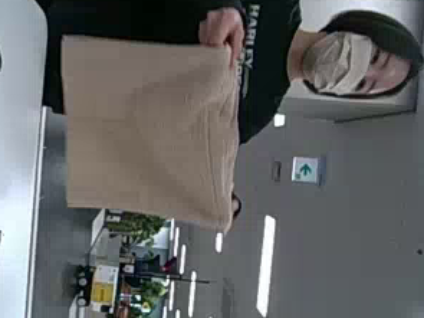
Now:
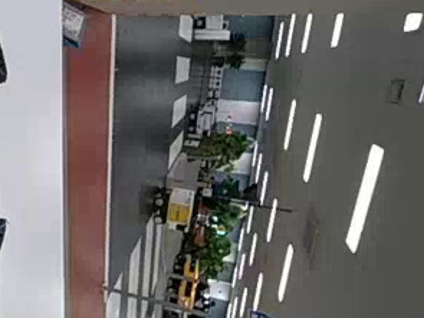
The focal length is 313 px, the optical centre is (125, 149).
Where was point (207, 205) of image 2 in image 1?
[130, 282]
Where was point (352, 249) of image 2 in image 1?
[263, 314]
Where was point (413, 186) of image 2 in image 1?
[299, 250]
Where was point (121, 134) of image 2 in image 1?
[46, 210]
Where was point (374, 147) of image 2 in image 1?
[267, 218]
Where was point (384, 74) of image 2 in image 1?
[267, 157]
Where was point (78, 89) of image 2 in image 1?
hidden
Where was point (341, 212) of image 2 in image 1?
[250, 279]
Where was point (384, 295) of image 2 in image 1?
out of view
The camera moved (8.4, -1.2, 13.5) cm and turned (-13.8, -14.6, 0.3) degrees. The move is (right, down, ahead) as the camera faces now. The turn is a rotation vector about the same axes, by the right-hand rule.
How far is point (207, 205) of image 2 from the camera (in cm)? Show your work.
Match in image 1: (130, 282)
Lens distortion: small
With the camera's turn undone = (130, 282) rotated by (13.8, 14.6, -0.3) degrees = (210, 202)
Parallax in x = 210 - 207 = 3 px, too small to triangulate
Depth: about 1313.0 cm
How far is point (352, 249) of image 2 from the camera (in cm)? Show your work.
Match in image 1: (263, 314)
Lens distortion: small
With the camera's turn undone = (263, 314) rotated by (13.8, 14.6, -0.3) degrees = (353, 243)
Parallax in y = 243 - 249 = -6 px, too small to triangulate
Depth: about 362.8 cm
